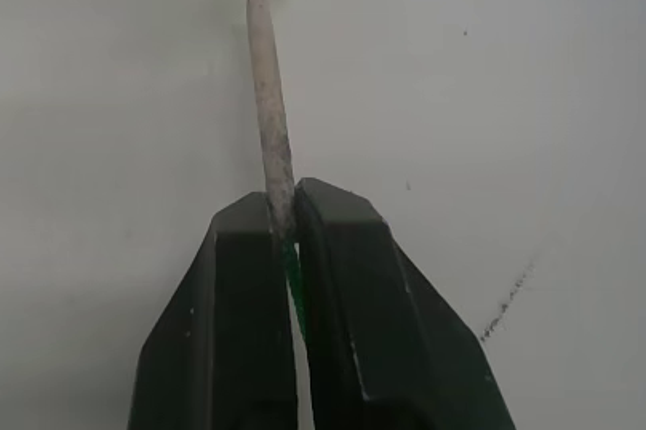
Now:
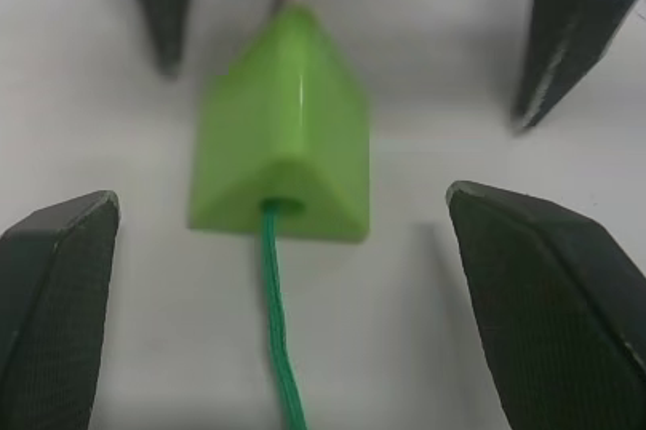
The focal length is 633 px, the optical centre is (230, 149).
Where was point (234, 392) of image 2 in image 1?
[182, 77]
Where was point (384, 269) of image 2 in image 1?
out of view
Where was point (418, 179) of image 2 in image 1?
out of view
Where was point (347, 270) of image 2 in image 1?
out of view
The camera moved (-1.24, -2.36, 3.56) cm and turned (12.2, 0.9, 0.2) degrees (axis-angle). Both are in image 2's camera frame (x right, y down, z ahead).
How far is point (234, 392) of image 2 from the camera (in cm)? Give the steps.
In image 1: (182, 77)
Lens distortion: small
Corrected for the turn = (182, 77) rotated by (-12.2, -0.9, -0.2) degrees = (172, 212)
Shift in y = 212 - 392 = -180 px
Pixels from centre = 212 - 149 = 63 px
Depth = (focal length * move down - pixels from centre * move ahead) / shift = (633 * (-2.36) - 63 * 3.56) / (-180) = (-1493.88 - 224.28) / (-180) = -1718.16 / (-180) = 9.5 cm
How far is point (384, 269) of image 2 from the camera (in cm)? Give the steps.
In image 1: out of view, so can't triangulate
Estimated depth ≈ 10.7 cm
